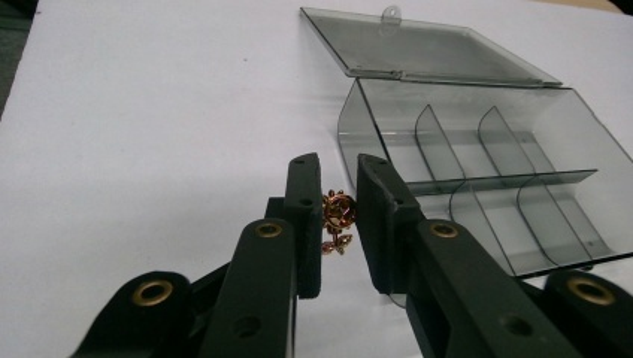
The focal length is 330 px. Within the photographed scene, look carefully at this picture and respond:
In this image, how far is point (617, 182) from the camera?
21.4 centimetres

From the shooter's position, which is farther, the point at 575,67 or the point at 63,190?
the point at 575,67

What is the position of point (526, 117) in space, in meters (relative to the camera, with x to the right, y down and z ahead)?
(0.166, -0.049, 0.255)

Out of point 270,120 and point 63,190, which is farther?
point 270,120

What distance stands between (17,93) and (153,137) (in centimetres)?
7.5

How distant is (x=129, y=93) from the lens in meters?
0.192

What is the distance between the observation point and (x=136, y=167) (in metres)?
0.170

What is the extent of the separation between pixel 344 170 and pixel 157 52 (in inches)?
5.76

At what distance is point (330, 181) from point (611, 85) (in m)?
0.378

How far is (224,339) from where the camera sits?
47 millimetres

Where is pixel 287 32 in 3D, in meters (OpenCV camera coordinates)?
(-0.024, -0.118, 0.260)

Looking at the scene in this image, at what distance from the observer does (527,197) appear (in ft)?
0.701

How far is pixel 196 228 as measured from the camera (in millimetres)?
161

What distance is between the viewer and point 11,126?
164mm

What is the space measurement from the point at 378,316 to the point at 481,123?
6.58 inches

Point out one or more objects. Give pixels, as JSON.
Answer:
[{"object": "box", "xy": [478, 172]}]

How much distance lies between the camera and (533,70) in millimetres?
258

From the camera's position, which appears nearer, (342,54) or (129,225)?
(129,225)
